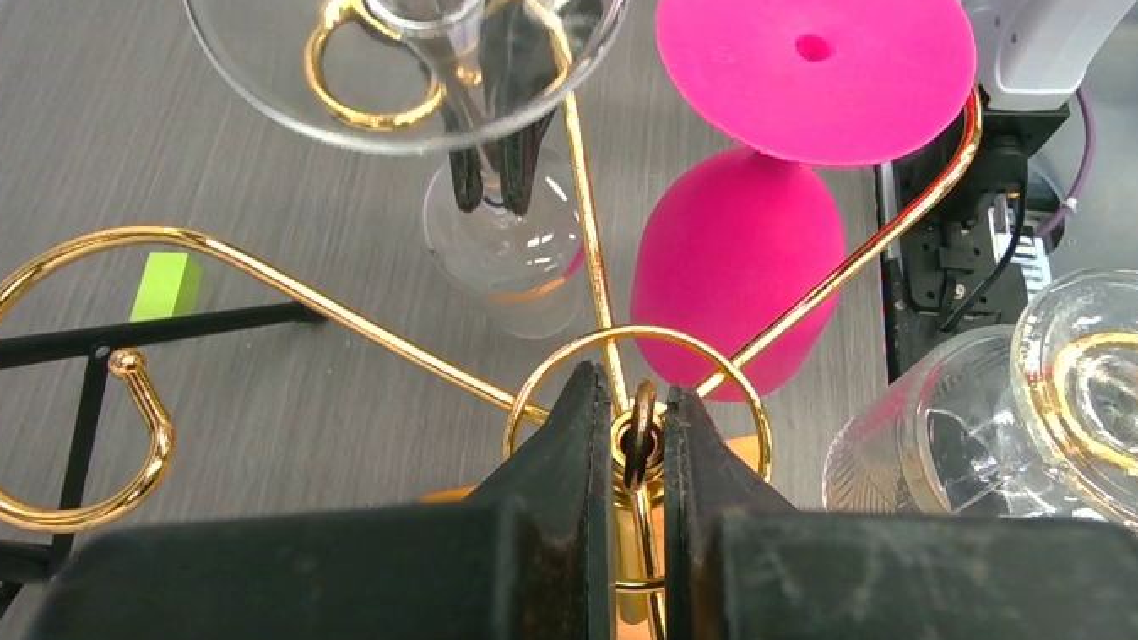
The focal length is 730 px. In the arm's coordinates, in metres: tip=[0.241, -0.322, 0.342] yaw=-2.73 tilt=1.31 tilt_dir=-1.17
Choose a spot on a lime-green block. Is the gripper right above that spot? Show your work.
Lime-green block: at (169, 289)
Spot straight below the gripper: (618, 569)
Gap right in the picture ≈ -0.293 m
Gap up in the picture ≈ 0.162 m
Picture right, in the arm's axes = (cos(yaw), sin(yaw)) = (cos(-2.73), sin(-2.73)) = (-0.916, -0.400)
Picture up, in the arm's axes = (-sin(yaw), cos(yaw)) = (0.400, -0.916)
Move = gap right × picture right + gap up × picture up = -0.293 × (-0.916, -0.400) + 0.162 × (0.400, -0.916) = (0.333, -0.031) m
New position = tip + move = (0.241, -0.322) + (0.333, -0.031) = (0.574, -0.353) m
Length of the move = √(0.333² + (-0.031)²) = 0.334 m
Lined up (within 0.02 m)? 0.334 ≥ 0.02, so no
